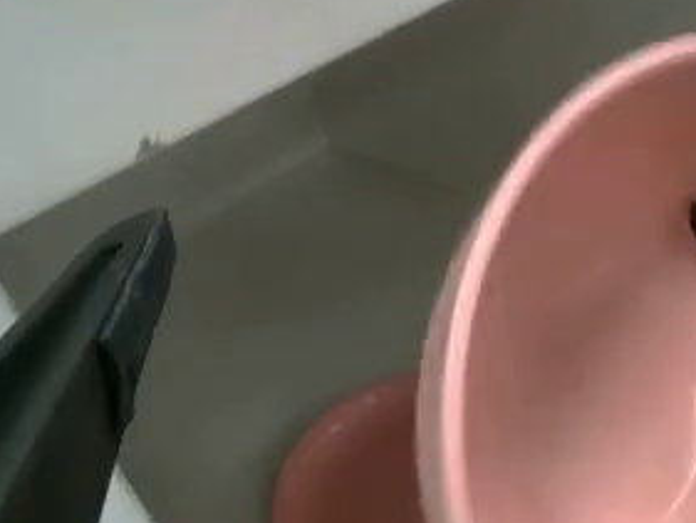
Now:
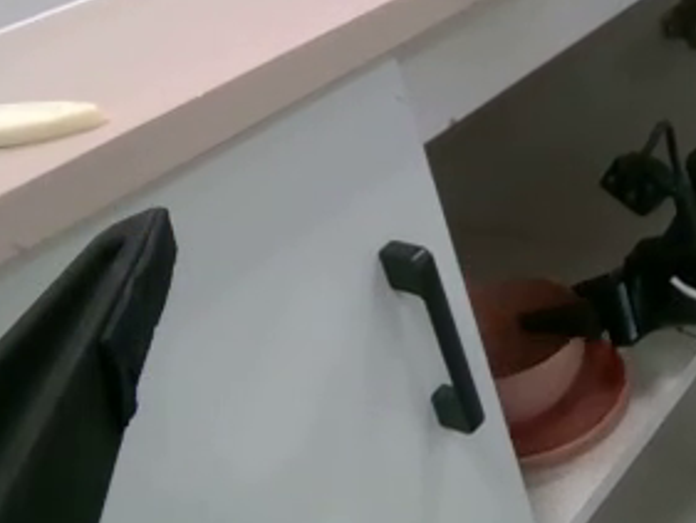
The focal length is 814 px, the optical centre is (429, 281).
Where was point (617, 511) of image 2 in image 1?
out of view
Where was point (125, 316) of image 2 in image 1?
on the gripper
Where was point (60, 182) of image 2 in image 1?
out of view
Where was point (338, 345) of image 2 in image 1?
out of view
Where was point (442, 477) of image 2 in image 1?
out of view
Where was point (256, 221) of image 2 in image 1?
out of view
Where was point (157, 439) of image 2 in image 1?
out of view
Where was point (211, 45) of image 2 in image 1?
out of view
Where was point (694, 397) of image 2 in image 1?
out of view
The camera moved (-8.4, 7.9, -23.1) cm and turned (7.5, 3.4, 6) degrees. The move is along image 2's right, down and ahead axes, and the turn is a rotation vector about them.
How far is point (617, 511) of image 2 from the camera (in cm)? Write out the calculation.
Match in image 1: out of view, so can't triangulate
Depth ≈ 88.3 cm
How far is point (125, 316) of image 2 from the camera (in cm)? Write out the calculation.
Match in image 1: it moves with the camera, so can't triangulate
Depth ≈ 10.0 cm
